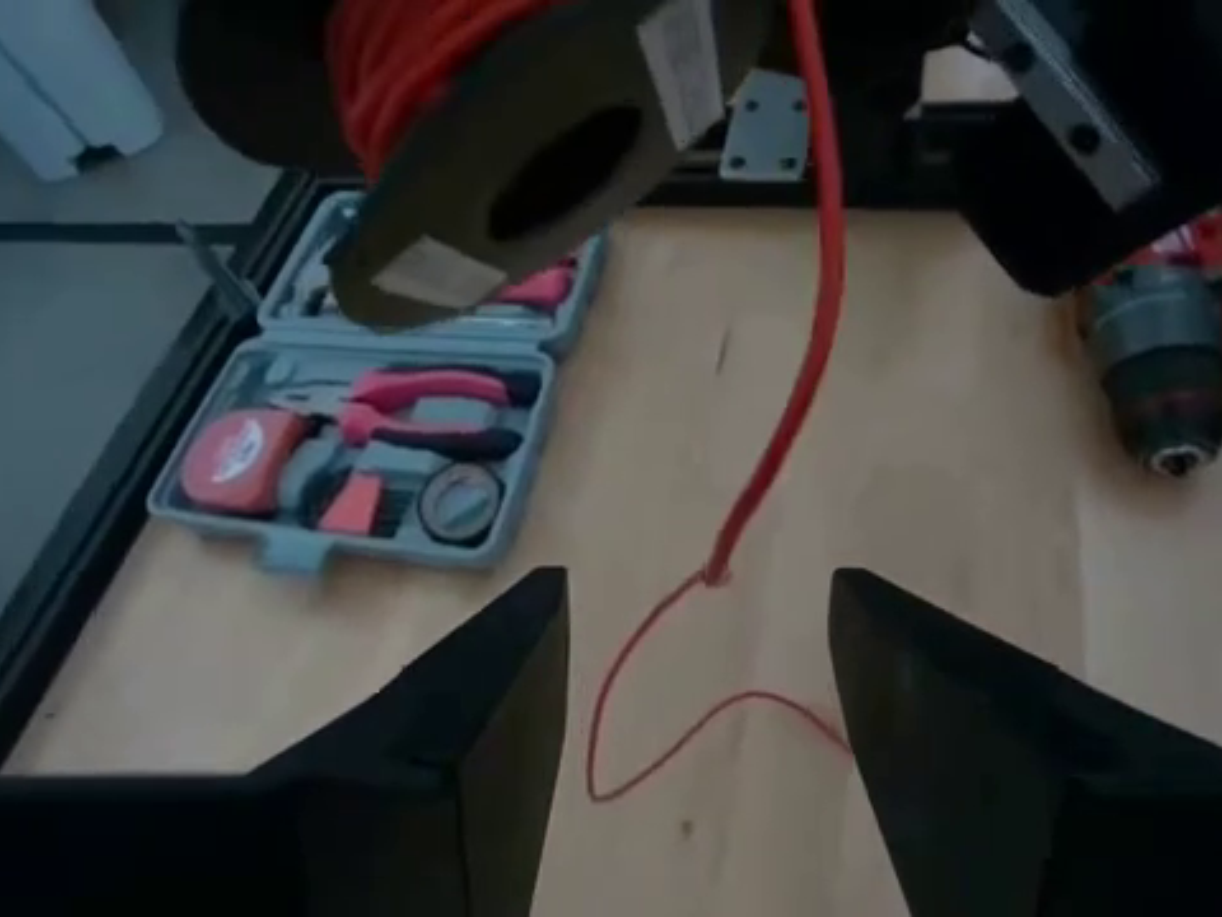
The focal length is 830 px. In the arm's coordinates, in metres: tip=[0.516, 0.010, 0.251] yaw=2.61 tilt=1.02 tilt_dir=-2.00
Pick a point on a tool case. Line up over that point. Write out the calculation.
Tool case: at (314, 495)
Spot straight below the gripper: below the image
Offset right in the image ≈ -0.212 m
Offset up in the image ≈ 0.197 m
Image right, in the arm's axes = (cos(yaw), sin(yaw)) = (cos(2.61), sin(2.61)) = (-0.862, 0.507)
Image up, in the arm's axes = (-sin(yaw), cos(yaw)) = (-0.507, -0.862)
Move = offset right × image right + offset up × image up = -0.212 × (-0.862, 0.507) + 0.197 × (-0.507, -0.862) = (0.083, -0.277) m
Goal = tip + move = (0.516, 0.010) + (0.083, -0.277) = (0.599, -0.267) m
Distance to move = √(0.083² + (-0.277)²) = 0.289 m
Lined up already (within 0.02 m)? 0.289 ≥ 0.02, so no
